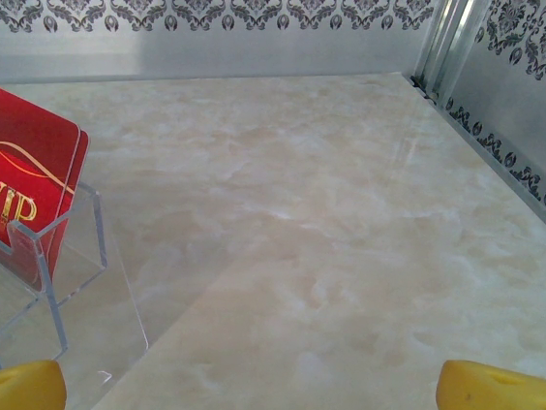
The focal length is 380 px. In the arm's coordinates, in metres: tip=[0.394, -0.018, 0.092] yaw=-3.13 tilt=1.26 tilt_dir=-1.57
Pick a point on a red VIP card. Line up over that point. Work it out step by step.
Red VIP card: at (9, 174)
Spot straight below the gripper: below the picture
Gap right in the picture: about -0.083 m
Gap up in the picture: about 0.065 m
Picture right, in the arm's axes = (cos(yaw), sin(yaw)) = (cos(-3.13), sin(-3.13)) = (-1.000, -0.012)
Picture up, in the arm's axes = (-sin(yaw), cos(yaw)) = (0.012, -1.000)
Move = gap right * picture right + gap up * picture up = -0.083 * (-1.000, -0.012) + 0.065 * (0.012, -1.000) = (0.084, -0.064) m
Target = tip + move = (0.394, -0.018) + (0.084, -0.064) = (0.478, -0.082) m
Length of the move = sqrt(0.084^2 + (-0.064)^2) = 0.106 m
Lined up to begin with (within 0.02 m)? 0.106 >= 0.02, so no
